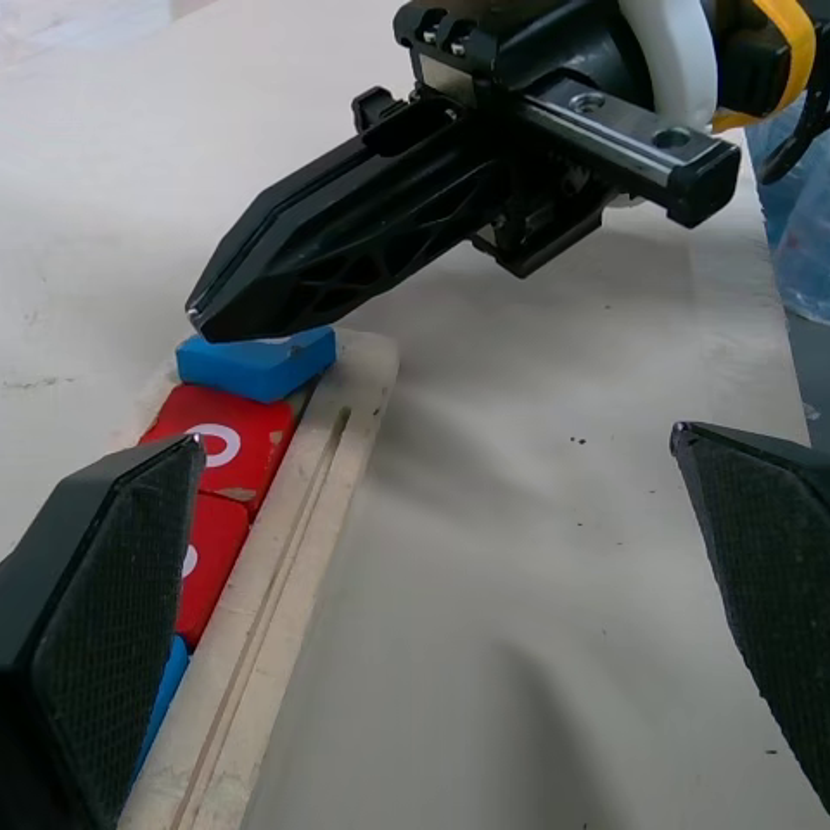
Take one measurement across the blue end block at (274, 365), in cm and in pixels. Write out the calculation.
Real size ~ 4.0 cm
Edges: (179, 373), (334, 361)
Size in pixels = sqrt((334 - 179)**2 + (373 - 361)**2) = 155 px
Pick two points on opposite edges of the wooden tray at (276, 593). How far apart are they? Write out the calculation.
Real size ~ 1.8 cm
Edges: (232, 573), (314, 610)
Size in pixels = sqrt((314 - 232)**2 + (610 - 573)**2) = 90 px
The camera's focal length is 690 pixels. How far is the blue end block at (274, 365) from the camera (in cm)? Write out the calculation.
Distance = focal length * real size / size in pixels = 690 * 4.0 / 155 = 17.8 cm
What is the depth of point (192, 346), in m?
0.17
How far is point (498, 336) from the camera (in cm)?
21.6
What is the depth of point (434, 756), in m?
0.12
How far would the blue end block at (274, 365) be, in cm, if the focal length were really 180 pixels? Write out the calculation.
Distance = focal length * real size / size in pixels = 180 * 4.0 / 155 = 4.6 cm
